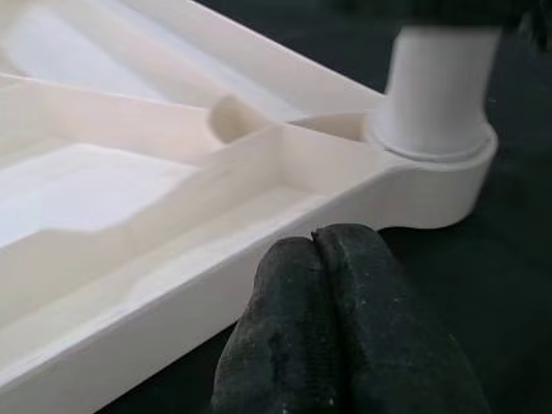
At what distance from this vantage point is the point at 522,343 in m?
0.161

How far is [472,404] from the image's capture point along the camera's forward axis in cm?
5.9

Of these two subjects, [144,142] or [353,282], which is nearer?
[353,282]

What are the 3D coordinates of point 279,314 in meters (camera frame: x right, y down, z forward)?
(0.000, 0.014, 0.068)

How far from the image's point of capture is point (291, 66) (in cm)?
24.0

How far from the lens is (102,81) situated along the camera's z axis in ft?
0.899

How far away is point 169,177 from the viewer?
21.7cm

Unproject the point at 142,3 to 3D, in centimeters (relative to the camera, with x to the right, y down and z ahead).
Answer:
(-8.7, -13.2, 33.1)

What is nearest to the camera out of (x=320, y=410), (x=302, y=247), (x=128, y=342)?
(x=320, y=410)

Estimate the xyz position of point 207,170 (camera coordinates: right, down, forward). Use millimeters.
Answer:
(-25, -13, 184)

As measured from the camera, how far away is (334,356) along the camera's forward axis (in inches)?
2.51

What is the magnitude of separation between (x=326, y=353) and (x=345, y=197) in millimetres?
105

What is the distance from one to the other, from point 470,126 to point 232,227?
0.092m

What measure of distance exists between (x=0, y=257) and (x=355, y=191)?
11.0cm

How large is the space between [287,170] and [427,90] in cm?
6.3

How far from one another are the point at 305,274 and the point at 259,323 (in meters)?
0.011

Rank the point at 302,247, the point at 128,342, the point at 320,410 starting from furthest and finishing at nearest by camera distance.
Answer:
1. the point at 128,342
2. the point at 302,247
3. the point at 320,410

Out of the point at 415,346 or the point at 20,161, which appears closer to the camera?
the point at 415,346

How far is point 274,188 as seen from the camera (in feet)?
0.680

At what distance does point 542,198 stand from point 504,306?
64 mm

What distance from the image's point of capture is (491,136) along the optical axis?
18.7 cm

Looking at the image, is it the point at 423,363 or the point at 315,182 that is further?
the point at 315,182

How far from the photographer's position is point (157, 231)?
0.599ft
